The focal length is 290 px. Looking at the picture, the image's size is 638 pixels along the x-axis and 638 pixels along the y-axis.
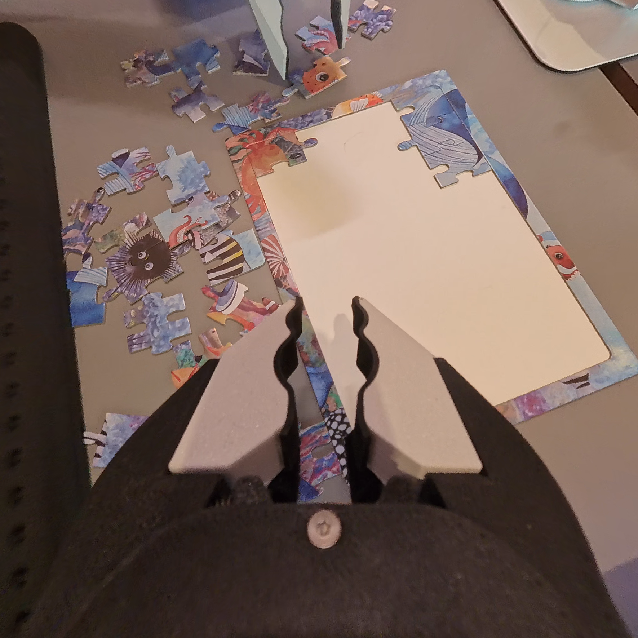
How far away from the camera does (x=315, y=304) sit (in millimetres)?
220

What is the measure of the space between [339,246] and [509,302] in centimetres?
13.4

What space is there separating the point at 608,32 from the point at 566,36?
3.9 centimetres

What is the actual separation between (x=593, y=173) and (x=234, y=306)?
1.024 ft

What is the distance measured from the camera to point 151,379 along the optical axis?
8.33 inches

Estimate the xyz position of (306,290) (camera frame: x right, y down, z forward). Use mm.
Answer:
(-10, -21, 224)

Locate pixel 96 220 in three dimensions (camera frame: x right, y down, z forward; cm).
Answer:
(-18.6, -8.3, 25.3)

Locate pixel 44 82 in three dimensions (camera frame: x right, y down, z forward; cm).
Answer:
(-26.8, -23.0, 30.0)

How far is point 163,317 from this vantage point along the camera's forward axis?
0.738 feet

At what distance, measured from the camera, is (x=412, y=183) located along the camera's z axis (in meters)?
0.25

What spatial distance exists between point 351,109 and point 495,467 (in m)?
0.31

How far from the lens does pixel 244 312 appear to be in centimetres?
22.1

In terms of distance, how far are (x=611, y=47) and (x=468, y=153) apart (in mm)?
182

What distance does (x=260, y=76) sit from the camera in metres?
0.29

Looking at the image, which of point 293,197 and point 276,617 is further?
point 293,197

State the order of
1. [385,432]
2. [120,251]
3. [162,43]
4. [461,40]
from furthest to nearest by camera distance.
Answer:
[162,43], [461,40], [120,251], [385,432]

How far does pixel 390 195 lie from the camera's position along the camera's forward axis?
0.24 m

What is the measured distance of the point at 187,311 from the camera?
22.6 centimetres

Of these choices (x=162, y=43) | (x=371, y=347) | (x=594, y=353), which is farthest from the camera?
(x=162, y=43)

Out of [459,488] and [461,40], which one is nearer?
[459,488]

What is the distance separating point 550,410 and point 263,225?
0.25 m

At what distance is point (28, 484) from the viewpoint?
0.18m

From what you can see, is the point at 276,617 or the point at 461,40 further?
the point at 461,40
